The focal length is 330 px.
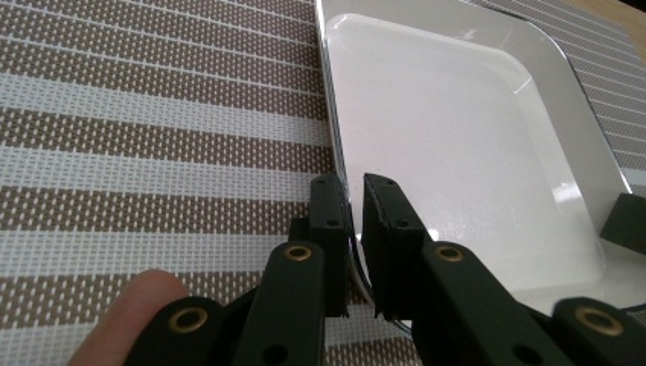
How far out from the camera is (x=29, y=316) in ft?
0.255

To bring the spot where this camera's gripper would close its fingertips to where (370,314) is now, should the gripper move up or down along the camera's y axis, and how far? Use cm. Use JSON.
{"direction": "down", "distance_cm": 3.2}

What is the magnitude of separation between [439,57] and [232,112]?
115 millimetres

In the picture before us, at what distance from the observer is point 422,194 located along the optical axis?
12.6cm

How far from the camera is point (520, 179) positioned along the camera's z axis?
0.526 feet

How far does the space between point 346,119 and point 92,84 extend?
84 millimetres

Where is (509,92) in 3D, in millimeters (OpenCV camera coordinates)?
(104, -51, 183)

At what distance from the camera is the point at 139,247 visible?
91 mm

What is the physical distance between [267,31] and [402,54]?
6.7 cm

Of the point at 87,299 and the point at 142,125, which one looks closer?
the point at 87,299

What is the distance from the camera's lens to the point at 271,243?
0.347 feet

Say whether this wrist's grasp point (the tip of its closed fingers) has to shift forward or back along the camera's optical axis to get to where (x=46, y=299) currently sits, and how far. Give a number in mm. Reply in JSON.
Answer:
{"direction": "back", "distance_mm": 34}

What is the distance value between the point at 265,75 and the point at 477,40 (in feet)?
0.429

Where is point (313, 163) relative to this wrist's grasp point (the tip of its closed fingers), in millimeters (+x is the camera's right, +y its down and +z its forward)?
(-13, -15, 8)

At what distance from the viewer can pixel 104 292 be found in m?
0.085

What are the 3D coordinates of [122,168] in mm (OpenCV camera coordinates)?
(-59, -4, 96)

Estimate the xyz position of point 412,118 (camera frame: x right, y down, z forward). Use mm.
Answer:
(39, -28, 143)

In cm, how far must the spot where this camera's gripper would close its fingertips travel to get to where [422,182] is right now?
3.4

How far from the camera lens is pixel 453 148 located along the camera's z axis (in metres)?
0.147

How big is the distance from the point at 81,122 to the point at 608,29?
0.385 metres

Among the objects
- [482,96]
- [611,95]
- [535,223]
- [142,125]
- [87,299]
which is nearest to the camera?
[87,299]

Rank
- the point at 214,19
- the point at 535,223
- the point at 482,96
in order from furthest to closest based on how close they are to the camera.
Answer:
1. the point at 482,96
2. the point at 535,223
3. the point at 214,19

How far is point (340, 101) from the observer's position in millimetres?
128

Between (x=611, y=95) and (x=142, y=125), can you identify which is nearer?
(x=142, y=125)

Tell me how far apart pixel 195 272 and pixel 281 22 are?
106 mm

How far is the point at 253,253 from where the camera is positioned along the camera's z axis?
0.102 m

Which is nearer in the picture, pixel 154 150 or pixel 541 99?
pixel 154 150
